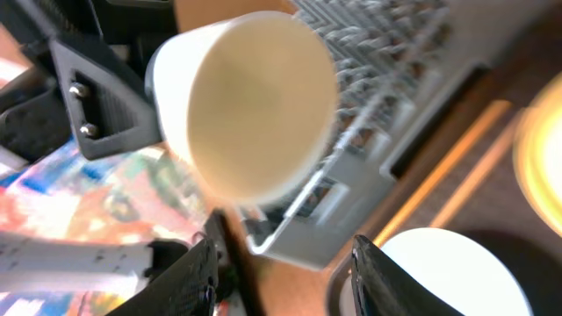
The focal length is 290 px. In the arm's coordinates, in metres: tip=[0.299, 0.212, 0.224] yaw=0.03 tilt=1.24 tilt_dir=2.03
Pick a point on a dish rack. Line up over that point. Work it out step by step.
Dish rack: at (392, 100)
Going straight down, the gripper lands at: (496, 310)
Gap right in the picture ≈ -0.009 m
Gap up in the picture ≈ 0.181 m
Picture right, in the arm's axes = (cos(yaw), sin(yaw)) = (cos(0.03), sin(0.03)) = (1.000, 0.030)
Picture up, in the arm's axes = (-sin(yaw), cos(yaw)) = (-0.030, 1.000)
Move = gap right × picture right + gap up × picture up = -0.009 × (1.000, 0.030) + 0.181 × (-0.030, 1.000) = (-0.014, 0.181) m
Target = tip + move = (0.299, 0.212) + (-0.014, 0.181) = (0.285, 0.393) m
Length of the move = √((-0.014)² + 0.181²) = 0.182 m
Lined up before moving (within 0.02 m)? 0.182 ≥ 0.02, so no
